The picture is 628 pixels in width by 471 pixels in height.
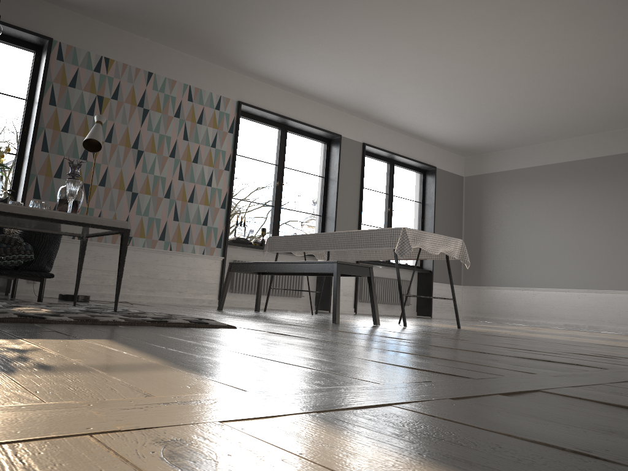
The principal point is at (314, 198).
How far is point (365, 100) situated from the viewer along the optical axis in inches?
304

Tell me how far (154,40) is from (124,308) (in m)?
3.90

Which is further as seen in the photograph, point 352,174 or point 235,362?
point 352,174

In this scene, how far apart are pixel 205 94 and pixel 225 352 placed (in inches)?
222

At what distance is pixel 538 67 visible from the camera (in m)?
6.32

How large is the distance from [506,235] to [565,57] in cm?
397

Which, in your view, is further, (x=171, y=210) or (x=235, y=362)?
(x=171, y=210)

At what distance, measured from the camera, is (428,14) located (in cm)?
535

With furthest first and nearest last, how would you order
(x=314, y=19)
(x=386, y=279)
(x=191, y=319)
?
1. (x=386, y=279)
2. (x=314, y=19)
3. (x=191, y=319)

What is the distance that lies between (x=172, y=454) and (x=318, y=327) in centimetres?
277

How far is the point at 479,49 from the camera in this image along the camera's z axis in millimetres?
6002

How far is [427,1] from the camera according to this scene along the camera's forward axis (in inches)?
202

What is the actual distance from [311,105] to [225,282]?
356cm

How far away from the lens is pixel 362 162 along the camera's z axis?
8.43 metres

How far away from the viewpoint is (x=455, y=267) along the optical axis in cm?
975

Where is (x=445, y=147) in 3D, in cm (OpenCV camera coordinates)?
(235, -91, 971)

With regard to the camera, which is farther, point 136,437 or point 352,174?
point 352,174

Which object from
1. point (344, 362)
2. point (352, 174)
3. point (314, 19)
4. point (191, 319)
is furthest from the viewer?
point (352, 174)

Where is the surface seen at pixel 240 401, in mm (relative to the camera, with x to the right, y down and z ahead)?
(-110, 301, 806)

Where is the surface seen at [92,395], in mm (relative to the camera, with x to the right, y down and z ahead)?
(-317, 283, 778)

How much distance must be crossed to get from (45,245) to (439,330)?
116 inches

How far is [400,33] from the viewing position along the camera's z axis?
5763mm

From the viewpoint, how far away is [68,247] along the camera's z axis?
5537mm
